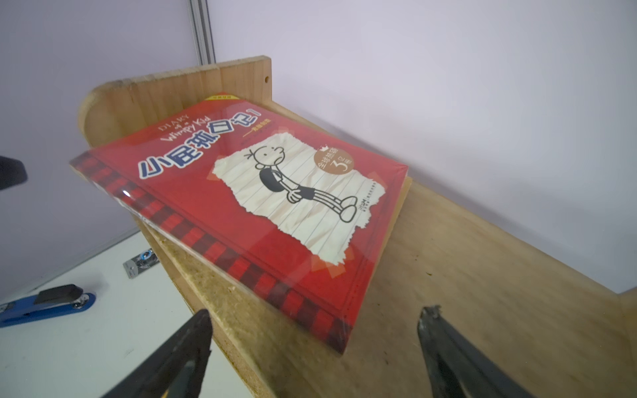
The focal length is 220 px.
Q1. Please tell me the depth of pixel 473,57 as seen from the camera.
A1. 28.2 centimeters

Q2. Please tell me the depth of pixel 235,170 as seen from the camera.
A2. 16.6 centimeters

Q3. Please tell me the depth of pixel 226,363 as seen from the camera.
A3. 45.2 centimeters

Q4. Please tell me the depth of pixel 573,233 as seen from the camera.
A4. 29.5 centimeters

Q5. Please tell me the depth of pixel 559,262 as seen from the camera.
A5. 17.6 centimeters

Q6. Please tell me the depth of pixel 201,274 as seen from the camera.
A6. 13.7 centimeters

